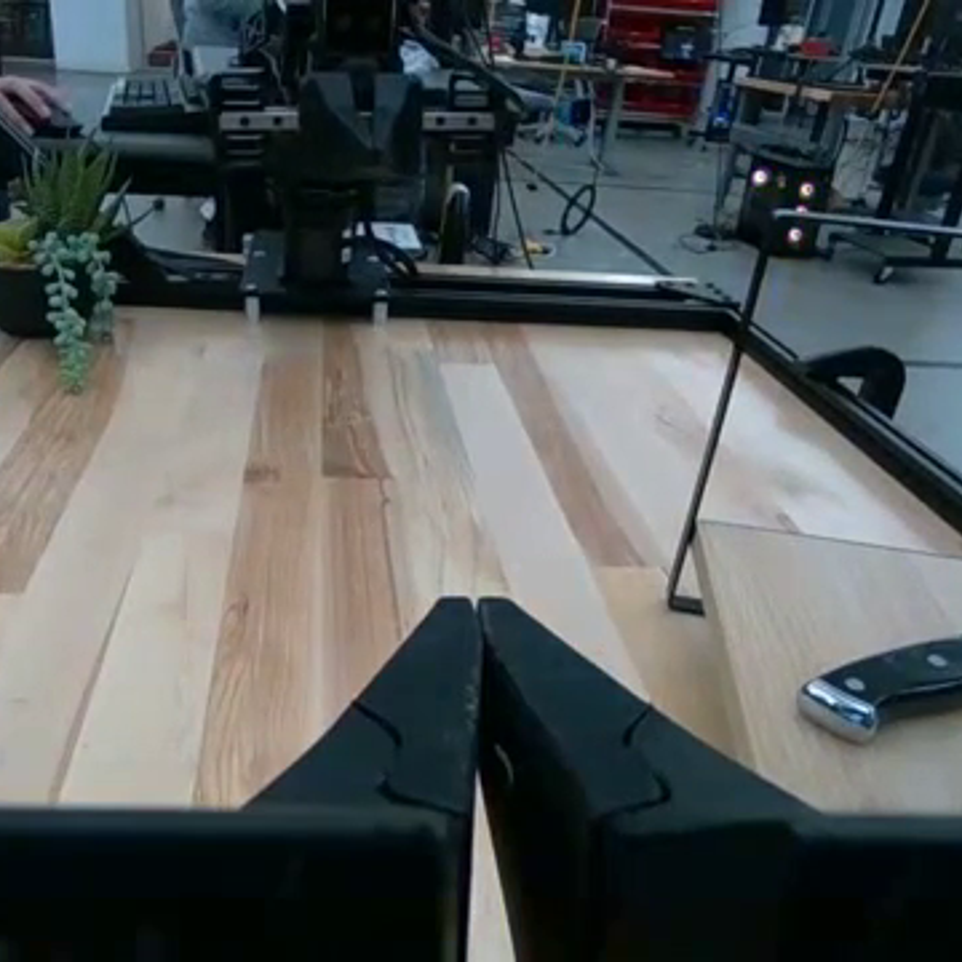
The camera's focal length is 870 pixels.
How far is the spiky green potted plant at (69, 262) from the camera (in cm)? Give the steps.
True size ≈ 12.8 cm
Opposite edges: (2, 328), (125, 209)
Size in pixels = √((125 - 2)² + (328 - 209)²) = 171 px
Depth = focal length × true size / size in pixels = 870 × 12.8 / 171 = 65.1 cm
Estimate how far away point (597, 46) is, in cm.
532.0
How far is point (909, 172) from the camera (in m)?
4.465
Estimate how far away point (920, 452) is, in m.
0.545
